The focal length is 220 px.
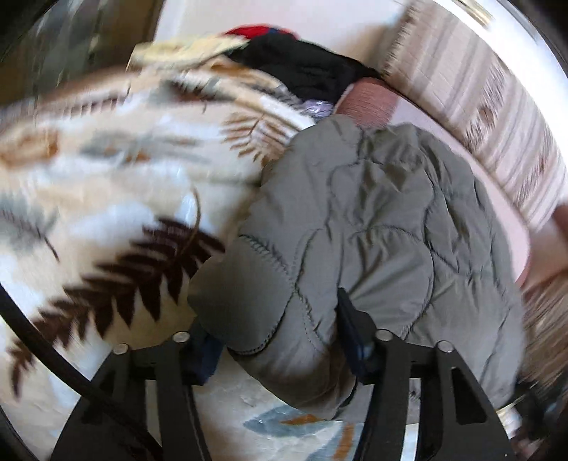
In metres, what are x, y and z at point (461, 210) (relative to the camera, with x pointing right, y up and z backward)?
(0.149, 0.022, -0.136)

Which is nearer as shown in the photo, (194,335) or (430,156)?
(194,335)

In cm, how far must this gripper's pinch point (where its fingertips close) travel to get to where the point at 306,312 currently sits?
4.2

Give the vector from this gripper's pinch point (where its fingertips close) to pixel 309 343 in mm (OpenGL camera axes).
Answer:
(12, -11, 45)

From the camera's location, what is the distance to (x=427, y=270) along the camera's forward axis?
11.6cm

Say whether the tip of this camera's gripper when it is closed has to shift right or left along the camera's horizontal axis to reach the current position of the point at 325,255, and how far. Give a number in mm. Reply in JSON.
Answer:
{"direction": "right", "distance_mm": 23}

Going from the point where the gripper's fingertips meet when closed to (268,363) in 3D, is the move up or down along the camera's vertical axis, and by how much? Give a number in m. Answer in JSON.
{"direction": "down", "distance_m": 0.018}

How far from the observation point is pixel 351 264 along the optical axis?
0.12m

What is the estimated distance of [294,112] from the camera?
366 millimetres

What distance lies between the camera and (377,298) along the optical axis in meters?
0.11

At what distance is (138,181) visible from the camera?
152 mm

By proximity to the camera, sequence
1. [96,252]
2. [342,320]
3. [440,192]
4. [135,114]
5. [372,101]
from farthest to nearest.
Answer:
[372,101] → [135,114] → [440,192] → [96,252] → [342,320]

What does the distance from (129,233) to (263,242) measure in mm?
110

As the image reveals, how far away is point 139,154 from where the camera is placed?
0.627ft

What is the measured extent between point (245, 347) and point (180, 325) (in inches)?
2.76

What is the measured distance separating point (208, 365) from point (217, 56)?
599 mm

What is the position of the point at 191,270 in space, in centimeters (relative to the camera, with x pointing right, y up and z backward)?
(-6.7, -2.5, -14.9)

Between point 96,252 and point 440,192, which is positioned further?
point 440,192

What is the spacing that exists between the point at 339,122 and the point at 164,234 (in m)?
0.20

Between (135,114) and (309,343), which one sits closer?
(309,343)

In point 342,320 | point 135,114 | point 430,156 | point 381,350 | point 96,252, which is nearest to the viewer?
point 381,350

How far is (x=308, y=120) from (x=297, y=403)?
0.44 metres

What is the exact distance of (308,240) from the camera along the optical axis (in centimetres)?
11.5

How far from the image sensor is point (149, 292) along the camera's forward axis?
0.12 metres

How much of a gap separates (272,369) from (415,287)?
93 millimetres

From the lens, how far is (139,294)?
0.12m

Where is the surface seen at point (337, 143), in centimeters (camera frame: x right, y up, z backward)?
(5.0, 8.6, -18.5)
